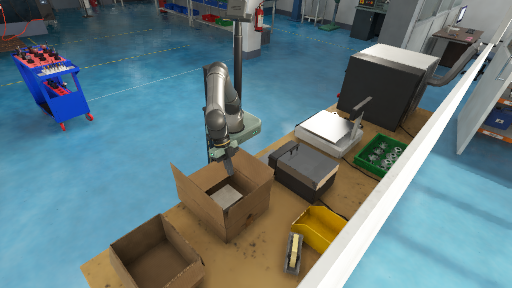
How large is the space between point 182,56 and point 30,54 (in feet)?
8.81

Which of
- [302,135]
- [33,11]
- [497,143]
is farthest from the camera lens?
[33,11]

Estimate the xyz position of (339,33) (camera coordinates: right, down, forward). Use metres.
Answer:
(2.412, -3.192, 7.431)

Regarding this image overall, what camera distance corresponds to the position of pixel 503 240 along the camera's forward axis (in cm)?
214.2

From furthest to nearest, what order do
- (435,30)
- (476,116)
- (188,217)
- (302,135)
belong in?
(435,30), (476,116), (302,135), (188,217)

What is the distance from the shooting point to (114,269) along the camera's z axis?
0.88 m

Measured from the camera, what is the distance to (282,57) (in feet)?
18.10

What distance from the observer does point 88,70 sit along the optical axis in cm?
446.3

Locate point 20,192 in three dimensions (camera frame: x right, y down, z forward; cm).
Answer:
(-209.2, 43.1, 228.5)

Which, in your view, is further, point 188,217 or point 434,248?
point 434,248

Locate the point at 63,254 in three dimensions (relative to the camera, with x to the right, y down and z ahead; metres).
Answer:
(-1.391, 0.799, 1.859)

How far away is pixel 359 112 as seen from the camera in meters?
1.40

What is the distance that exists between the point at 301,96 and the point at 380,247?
102.09 inches

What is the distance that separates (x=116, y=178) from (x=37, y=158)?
3.068ft

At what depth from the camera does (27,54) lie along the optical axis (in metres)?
2.90

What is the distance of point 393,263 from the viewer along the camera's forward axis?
6.338 ft

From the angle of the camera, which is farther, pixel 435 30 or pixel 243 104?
pixel 435 30

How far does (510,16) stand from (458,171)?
1.79m

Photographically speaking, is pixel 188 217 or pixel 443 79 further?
pixel 443 79

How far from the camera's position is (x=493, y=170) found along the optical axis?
112.60 inches

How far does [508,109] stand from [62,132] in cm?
537.7

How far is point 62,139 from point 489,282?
414.9cm

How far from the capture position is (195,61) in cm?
506.7
